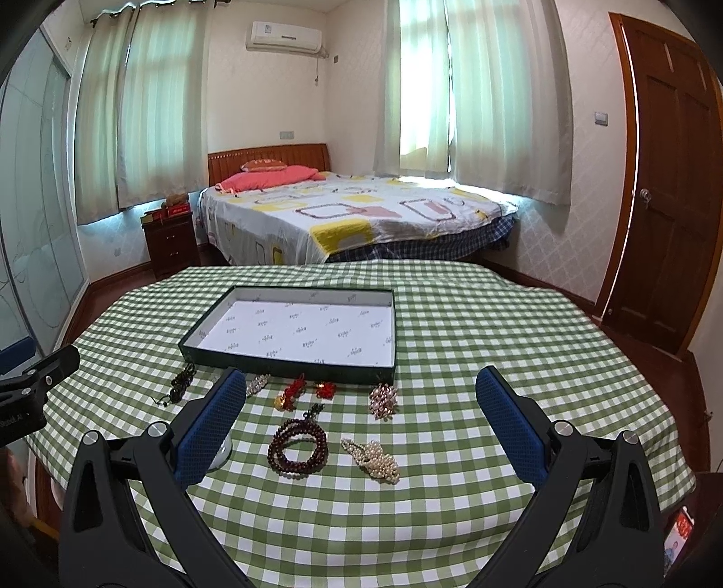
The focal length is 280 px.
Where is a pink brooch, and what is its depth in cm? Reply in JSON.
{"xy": [383, 400], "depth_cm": 31.4}
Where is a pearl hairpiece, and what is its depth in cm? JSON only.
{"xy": [372, 458], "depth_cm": 24.0}
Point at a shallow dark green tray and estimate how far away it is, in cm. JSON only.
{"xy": [289, 364], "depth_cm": 34.4}
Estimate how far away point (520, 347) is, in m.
0.407
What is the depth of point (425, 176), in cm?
191.7
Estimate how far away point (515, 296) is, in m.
0.563
